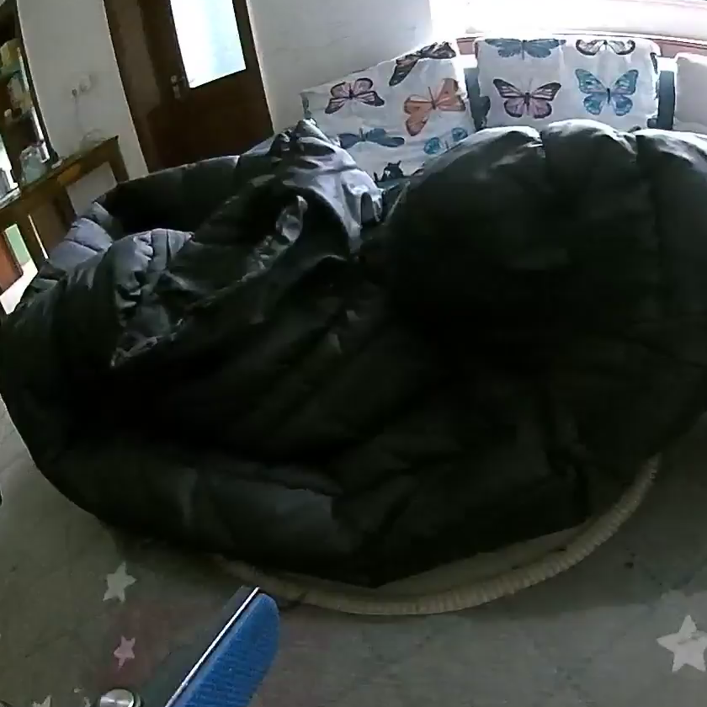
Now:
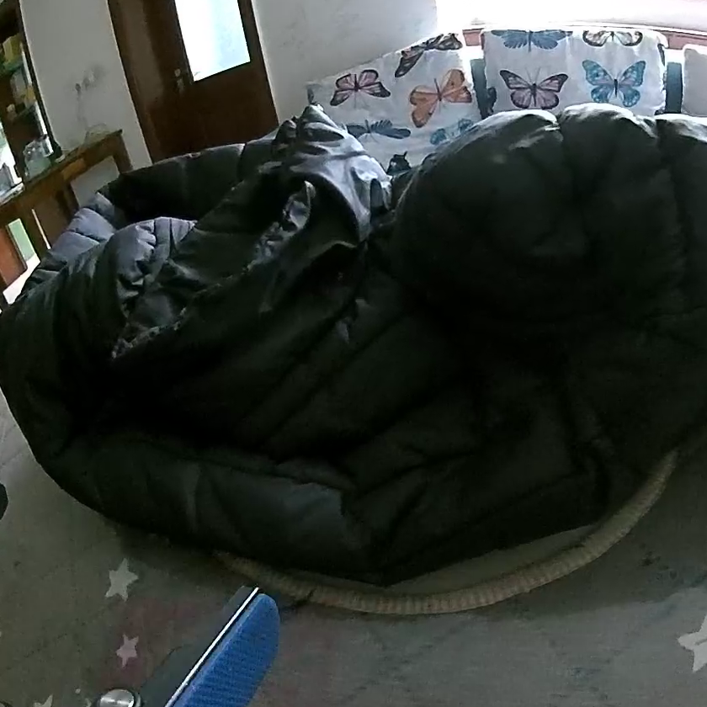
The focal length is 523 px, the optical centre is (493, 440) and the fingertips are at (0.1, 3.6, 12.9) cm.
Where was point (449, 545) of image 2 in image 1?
[437, 547]
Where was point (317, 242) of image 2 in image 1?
[309, 255]
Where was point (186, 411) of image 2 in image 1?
[181, 416]
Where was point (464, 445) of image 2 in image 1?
[450, 450]
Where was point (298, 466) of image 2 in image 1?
[290, 472]
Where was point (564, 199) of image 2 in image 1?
[546, 212]
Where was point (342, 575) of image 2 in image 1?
[333, 577]
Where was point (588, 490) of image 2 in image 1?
[568, 494]
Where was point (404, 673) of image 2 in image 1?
[393, 672]
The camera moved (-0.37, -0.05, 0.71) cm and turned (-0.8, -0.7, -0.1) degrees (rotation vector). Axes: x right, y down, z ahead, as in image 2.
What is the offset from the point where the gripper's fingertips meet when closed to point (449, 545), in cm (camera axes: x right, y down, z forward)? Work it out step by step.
In image 1: (437, 547)
Lens distortion: small
Corrected for the turn = (437, 547) rotated by (0.8, 0.7, 0.1) degrees = (443, 539)
Parallax in x = 443 - 449 = -6 px, too small to triangulate
Depth ~ 19.4 cm
Right of the camera = (x - centre x) * depth / focal length = (449 - 493) * 19.4 / 523 = -1.6 cm
Down from the camera = (y - centre y) * depth / focal length = (545 - 440) * 19.4 / 523 = 3.9 cm
Offset = (right, down, depth) - fingertips = (-1.6, 3.9, 19.4) - (0.1, 3.6, 12.9) = (-1.7, 0.3, 6.5) cm
Between the fingers? no
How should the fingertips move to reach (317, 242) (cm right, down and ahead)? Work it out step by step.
In image 1: (309, 255)
Lens distortion: too large to triangulate
Depth ~ 22.5 cm
Right of the camera ~ -8.3 cm
Down from the camera ~ -9.4 cm
Offset = (right, down, depth) - fingertips = (-8.3, -9.4, 22.5) - (0.1, 3.6, 12.9) = (-8.4, -13.0, 9.6) cm
Between the fingers? no
